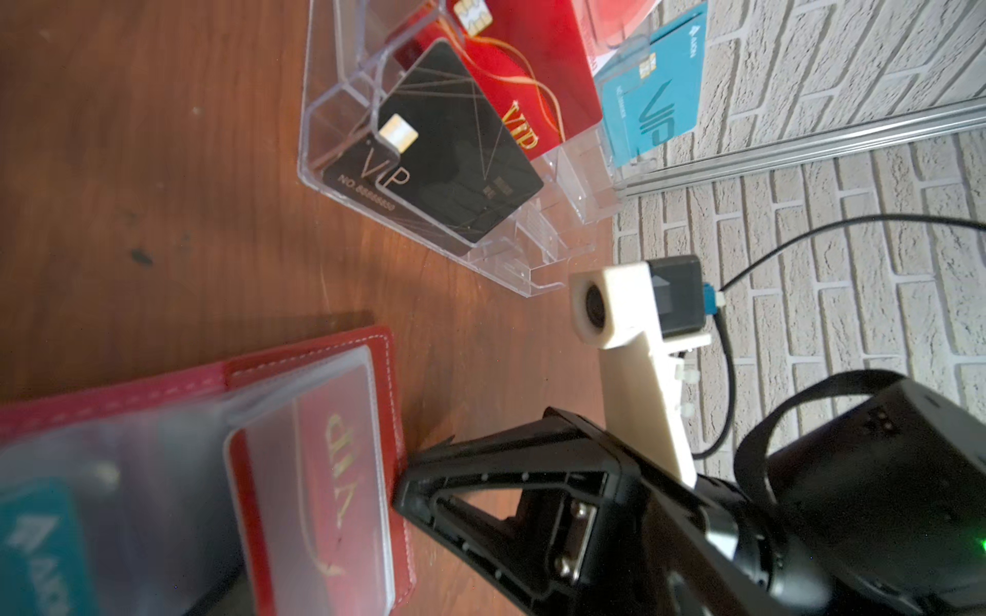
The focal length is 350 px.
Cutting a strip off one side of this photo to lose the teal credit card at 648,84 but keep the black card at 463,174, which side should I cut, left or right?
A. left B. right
B
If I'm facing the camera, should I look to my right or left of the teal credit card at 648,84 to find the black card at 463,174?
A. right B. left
A
